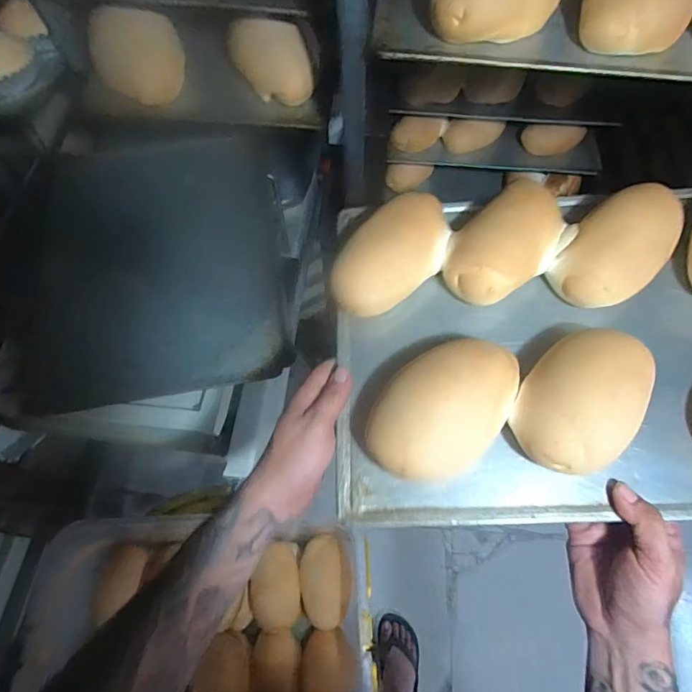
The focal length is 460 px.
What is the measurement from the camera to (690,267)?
1.425 feet

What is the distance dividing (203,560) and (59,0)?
0.682 metres

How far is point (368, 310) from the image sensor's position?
0.435m

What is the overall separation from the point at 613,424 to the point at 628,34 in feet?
1.118

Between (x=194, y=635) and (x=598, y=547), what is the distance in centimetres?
33.4

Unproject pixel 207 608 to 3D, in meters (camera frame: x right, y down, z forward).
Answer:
(-0.107, 0.202, 0.354)

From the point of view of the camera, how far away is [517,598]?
125.8 cm

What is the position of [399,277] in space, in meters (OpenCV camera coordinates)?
(0.051, -0.065, 0.435)

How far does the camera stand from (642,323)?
49.2 centimetres

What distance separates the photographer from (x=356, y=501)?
382mm

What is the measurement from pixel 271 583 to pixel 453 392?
2.005 feet

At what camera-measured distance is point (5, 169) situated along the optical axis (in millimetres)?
1028

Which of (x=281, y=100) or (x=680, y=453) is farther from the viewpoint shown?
(x=281, y=100)

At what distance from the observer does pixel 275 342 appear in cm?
61.8

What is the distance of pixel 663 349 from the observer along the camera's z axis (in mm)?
453

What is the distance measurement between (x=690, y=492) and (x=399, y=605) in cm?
116.0

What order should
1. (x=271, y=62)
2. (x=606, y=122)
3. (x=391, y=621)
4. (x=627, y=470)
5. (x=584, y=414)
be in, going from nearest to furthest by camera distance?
(x=584, y=414), (x=627, y=470), (x=271, y=62), (x=606, y=122), (x=391, y=621)

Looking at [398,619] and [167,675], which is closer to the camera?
[167,675]

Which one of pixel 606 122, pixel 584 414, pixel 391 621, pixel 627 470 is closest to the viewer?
pixel 584 414

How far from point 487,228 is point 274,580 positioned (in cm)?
67.5

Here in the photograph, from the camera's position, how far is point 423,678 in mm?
1245

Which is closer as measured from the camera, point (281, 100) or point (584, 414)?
point (584, 414)

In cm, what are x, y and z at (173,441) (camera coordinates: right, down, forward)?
(-27.8, 15.4, 74.6)
